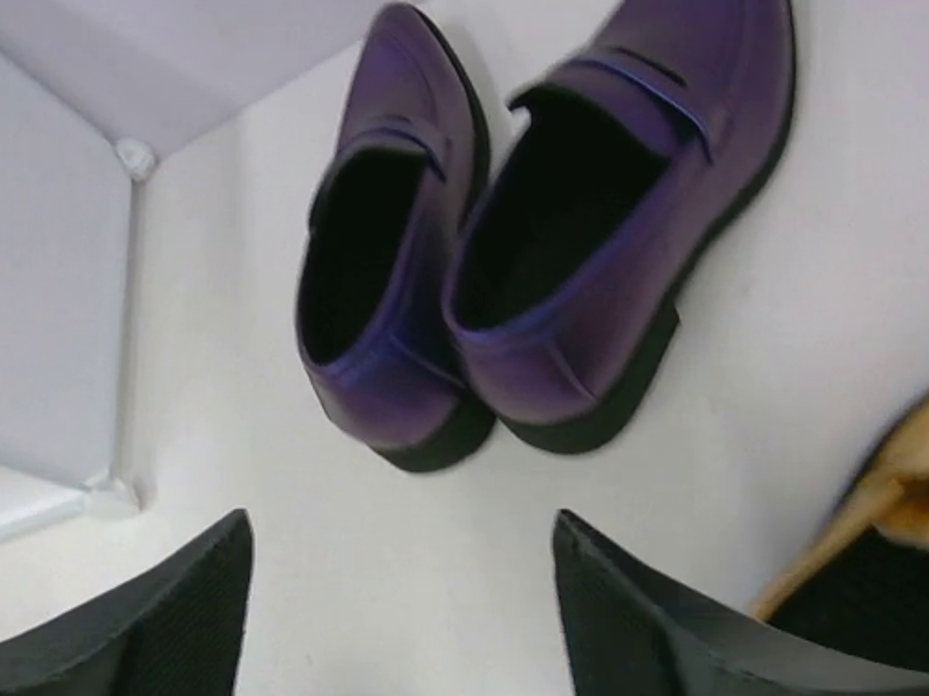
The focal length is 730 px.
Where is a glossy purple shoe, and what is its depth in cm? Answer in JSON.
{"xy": [657, 134], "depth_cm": 29.0}
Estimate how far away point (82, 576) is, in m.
0.490
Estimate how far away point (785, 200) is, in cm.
33.8
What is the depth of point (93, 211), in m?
0.541
